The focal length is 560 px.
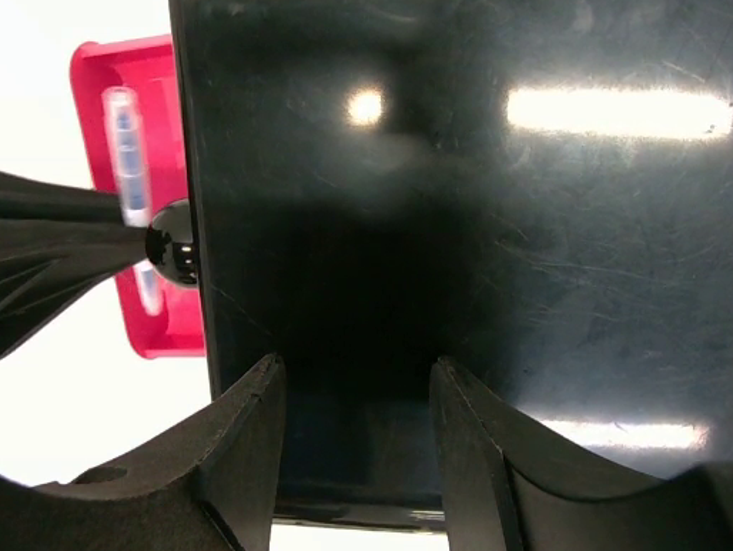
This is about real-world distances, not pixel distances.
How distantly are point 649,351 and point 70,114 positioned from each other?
329mm

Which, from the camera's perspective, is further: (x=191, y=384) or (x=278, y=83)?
(x=191, y=384)

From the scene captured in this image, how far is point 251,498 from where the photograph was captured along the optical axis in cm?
10.0

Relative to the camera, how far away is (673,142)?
0.131 meters

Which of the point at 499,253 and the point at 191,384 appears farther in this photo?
the point at 191,384

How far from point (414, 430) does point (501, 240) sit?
0.058 m

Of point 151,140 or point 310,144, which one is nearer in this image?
point 310,144

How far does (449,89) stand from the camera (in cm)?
13.0

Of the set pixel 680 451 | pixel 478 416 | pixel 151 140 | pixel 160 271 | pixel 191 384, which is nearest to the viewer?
pixel 478 416

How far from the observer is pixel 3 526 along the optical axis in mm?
37

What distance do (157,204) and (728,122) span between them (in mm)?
290

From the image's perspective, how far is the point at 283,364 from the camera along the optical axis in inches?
5.59

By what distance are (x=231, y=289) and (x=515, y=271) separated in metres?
0.074

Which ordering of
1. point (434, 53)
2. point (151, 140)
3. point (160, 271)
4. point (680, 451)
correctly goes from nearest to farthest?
point (434, 53), point (680, 451), point (160, 271), point (151, 140)

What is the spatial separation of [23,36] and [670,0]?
13.28 inches

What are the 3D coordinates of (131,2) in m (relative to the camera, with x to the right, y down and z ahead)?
(-0.128, -0.149, 0.307)

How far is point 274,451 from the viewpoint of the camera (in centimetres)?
12.6

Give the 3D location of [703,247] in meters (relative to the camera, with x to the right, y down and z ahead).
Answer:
(0.082, -0.007, 0.136)

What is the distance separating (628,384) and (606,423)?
0.041 ft

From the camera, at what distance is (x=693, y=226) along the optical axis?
0.443ft

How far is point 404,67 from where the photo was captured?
13.0 centimetres

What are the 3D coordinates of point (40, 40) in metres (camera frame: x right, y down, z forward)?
(-0.186, -0.134, 0.319)

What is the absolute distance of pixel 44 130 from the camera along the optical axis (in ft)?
1.095
